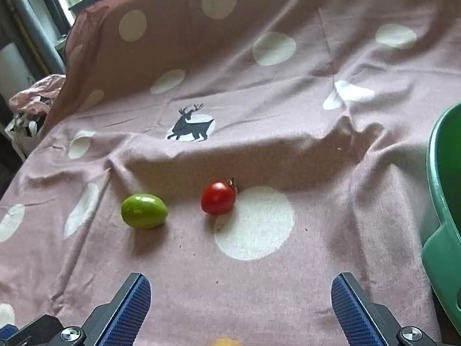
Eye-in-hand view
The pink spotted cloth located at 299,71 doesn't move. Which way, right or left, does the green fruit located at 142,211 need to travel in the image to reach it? right
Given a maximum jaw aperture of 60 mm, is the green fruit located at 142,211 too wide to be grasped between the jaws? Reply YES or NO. NO
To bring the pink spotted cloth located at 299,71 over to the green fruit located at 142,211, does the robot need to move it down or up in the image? down
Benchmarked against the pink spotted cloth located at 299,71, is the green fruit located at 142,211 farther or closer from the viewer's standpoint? closer
